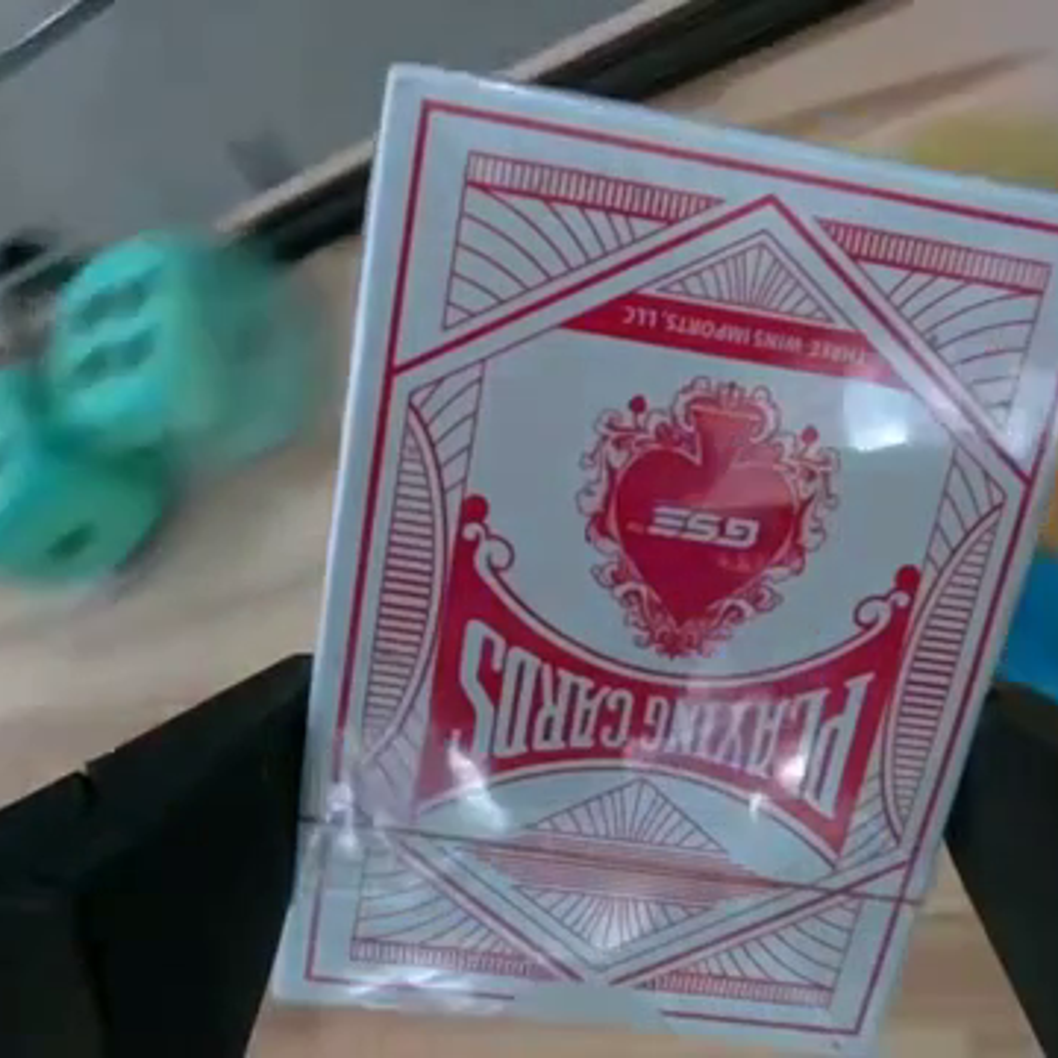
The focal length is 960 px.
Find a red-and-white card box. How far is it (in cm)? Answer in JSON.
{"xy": [724, 339], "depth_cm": 8.9}
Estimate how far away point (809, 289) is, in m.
0.09
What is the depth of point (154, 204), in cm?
185.9
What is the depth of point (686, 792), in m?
0.10
